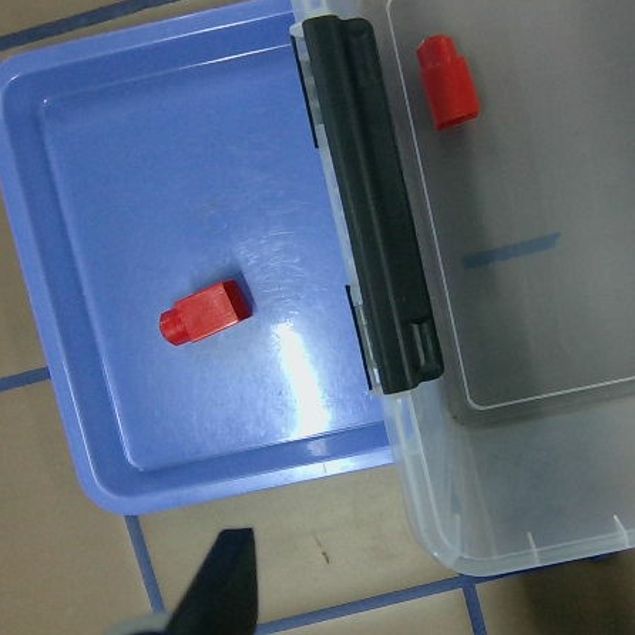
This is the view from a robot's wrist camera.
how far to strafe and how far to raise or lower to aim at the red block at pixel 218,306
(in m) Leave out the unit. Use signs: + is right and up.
-0.149, 0.017
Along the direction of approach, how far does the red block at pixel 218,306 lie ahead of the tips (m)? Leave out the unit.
0.309
